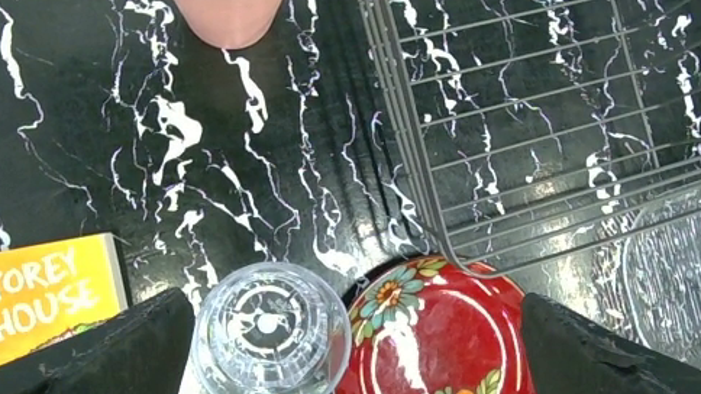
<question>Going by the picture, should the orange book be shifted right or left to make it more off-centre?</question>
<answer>left</answer>
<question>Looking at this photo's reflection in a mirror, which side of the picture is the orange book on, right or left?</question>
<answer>right</answer>
